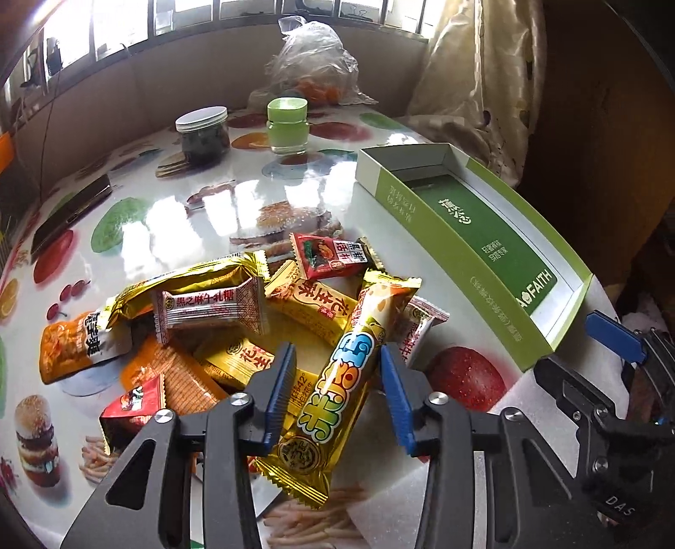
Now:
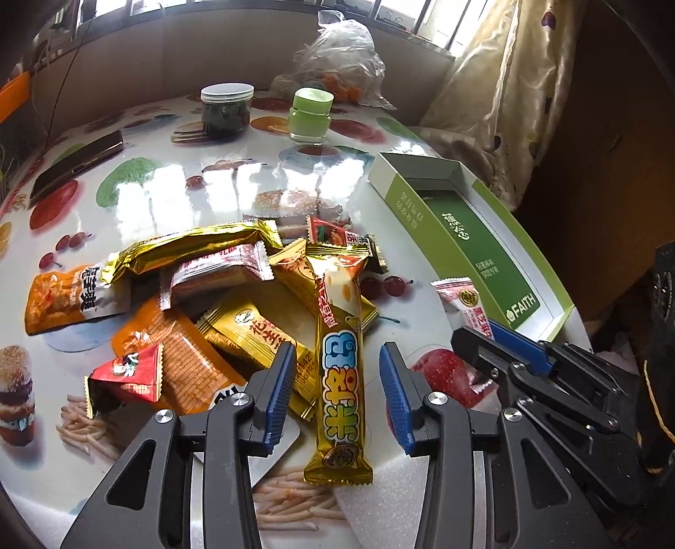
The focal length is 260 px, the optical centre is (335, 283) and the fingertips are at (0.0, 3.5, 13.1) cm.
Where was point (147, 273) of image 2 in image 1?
[141, 316]
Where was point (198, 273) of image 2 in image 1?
[187, 308]
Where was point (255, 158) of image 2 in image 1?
[239, 179]
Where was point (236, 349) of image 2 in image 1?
[229, 379]
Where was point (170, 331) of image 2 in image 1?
[171, 364]
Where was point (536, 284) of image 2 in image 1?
[551, 259]
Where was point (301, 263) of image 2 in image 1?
[295, 289]
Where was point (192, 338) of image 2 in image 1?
[191, 370]
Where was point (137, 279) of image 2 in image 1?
[133, 321]
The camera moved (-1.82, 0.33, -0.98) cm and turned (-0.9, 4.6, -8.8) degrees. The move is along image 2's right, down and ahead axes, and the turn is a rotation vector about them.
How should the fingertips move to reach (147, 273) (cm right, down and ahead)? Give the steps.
In image 1: (141, 316)
Lens distortion: too large to triangulate
Depth by eye ~ 14.2 cm
Right of the camera ~ -12.7 cm
Down from the camera ~ -0.7 cm
Offset = (right, down, depth) - fingertips = (-12.7, -0.7, 14.2) - (0.0, 3.5, 13.1) = (-12.7, -4.2, 1.1) cm
If I closed now, would that point be between the fingertips? no
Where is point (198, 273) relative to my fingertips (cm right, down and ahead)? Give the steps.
In image 1: (187, 308)
Lens distortion: too large to triangulate
Depth by eye ~ 13.8 cm
Right of the camera ~ -8.1 cm
Down from the camera ~ -0.6 cm
Offset = (right, down, depth) - fingertips = (-8.1, -0.6, 13.8) - (0.0, 3.5, 13.1) = (-8.1, -4.1, 0.7) cm
If I closed now, would that point be between the fingertips? no
